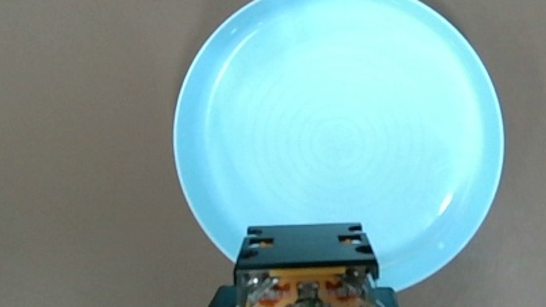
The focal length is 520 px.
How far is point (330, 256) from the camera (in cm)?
13.1
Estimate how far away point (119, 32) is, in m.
0.304
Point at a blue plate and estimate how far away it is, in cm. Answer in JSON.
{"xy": [338, 104], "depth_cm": 30.4}
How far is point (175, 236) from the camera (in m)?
0.333
